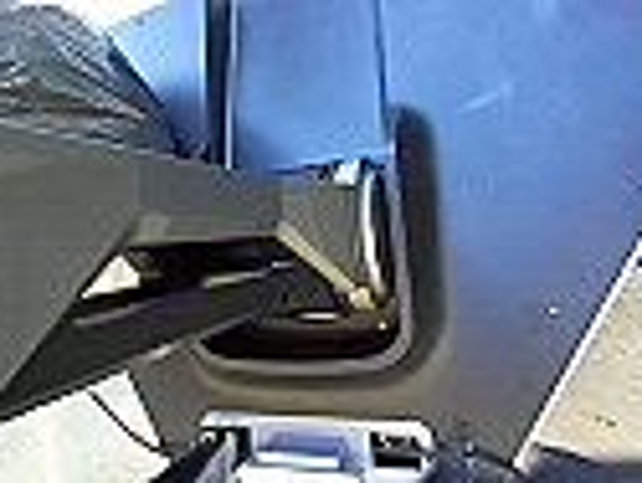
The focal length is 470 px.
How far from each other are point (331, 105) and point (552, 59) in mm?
182

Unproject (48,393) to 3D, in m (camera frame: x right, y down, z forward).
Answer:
(-0.082, 0.046, 0.138)

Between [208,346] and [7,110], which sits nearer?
[7,110]

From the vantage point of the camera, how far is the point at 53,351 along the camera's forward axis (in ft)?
0.482

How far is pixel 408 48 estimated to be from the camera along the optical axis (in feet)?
1.343

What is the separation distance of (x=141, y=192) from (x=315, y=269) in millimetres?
152

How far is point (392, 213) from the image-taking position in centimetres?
36.3

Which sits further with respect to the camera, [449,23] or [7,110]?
[449,23]

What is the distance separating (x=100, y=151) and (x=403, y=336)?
0.895ft

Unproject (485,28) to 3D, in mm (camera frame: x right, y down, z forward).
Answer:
(136, -178, 388)

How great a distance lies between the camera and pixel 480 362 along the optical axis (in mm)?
370

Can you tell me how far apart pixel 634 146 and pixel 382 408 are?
0.279 meters

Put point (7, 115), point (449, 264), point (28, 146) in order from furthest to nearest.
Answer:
point (449, 264), point (7, 115), point (28, 146)

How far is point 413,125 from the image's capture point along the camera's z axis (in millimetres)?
400

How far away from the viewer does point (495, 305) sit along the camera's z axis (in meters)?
0.368

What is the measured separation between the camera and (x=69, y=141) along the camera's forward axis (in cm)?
13.7

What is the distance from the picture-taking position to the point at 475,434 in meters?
0.365

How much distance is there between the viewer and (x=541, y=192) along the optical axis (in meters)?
0.366

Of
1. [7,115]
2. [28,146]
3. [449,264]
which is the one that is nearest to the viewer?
[28,146]

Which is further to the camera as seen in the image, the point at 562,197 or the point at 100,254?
the point at 562,197

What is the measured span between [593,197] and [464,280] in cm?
11.3

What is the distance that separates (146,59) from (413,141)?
322mm

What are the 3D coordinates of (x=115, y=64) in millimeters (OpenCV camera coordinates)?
(-161, -139, 361)
